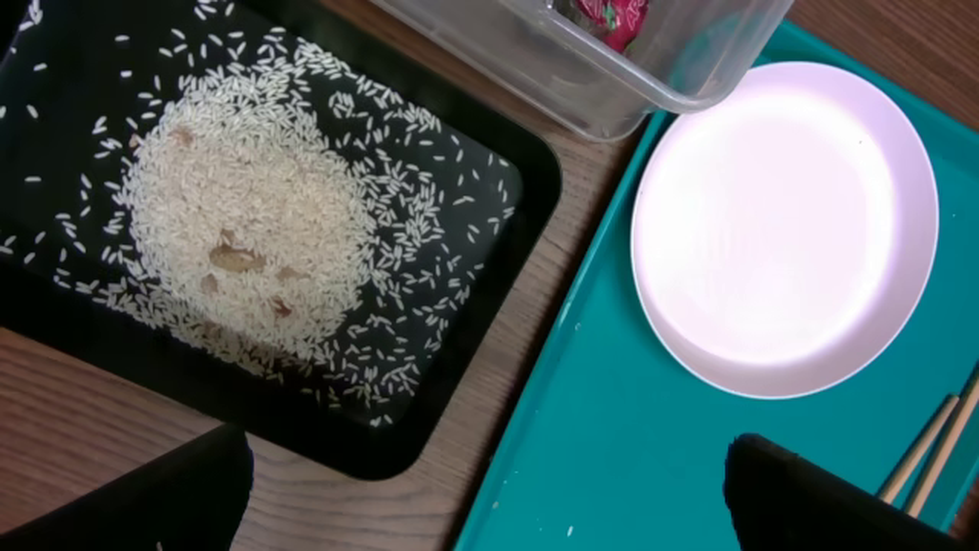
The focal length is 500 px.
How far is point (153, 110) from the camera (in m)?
0.242
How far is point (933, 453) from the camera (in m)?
0.328
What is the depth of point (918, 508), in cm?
33.0
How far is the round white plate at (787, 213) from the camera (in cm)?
28.6
